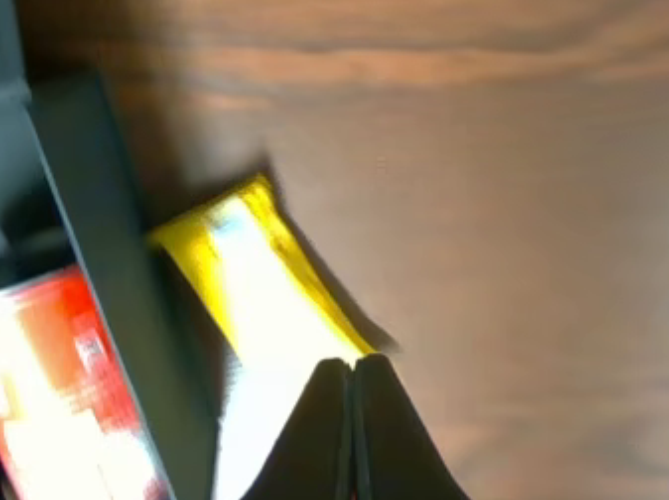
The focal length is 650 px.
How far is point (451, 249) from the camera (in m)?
0.302
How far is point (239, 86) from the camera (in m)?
0.272
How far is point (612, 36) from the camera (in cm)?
28.5
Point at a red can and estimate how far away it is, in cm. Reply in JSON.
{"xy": [24, 330], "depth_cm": 21.5}
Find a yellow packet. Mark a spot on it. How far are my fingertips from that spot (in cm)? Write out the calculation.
Where the fingertips would meet: pixel (342, 404), depth ≈ 9.5 cm
Yellow packet: pixel (233, 247), depth ≈ 27.2 cm
Forward = object depth − fingertip depth = 27.2 − 9.5 = 17.7 cm
Right of the fingertips ≈ -4.6 cm
Down from the fingertips ≈ -0.2 cm
Straight-line distance = √(forward² + right² + down²) = √(17.7² + (-4.6)² + (-0.2)²) = 18.3 cm
